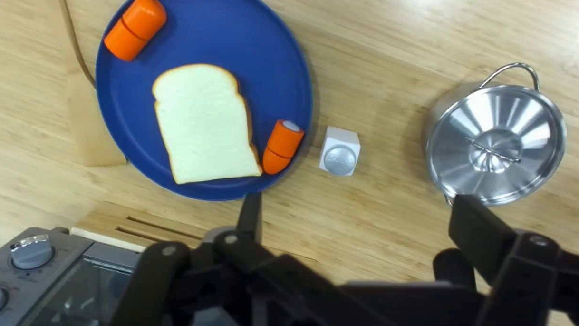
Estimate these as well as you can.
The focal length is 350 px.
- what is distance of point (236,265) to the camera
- 10.3 centimetres
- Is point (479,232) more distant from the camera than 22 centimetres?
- Nope
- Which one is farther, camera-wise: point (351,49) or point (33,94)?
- Point (33,94)
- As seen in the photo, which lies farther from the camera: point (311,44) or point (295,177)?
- Point (295,177)
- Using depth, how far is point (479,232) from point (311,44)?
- 28.3 centimetres
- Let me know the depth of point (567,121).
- 36.4 centimetres
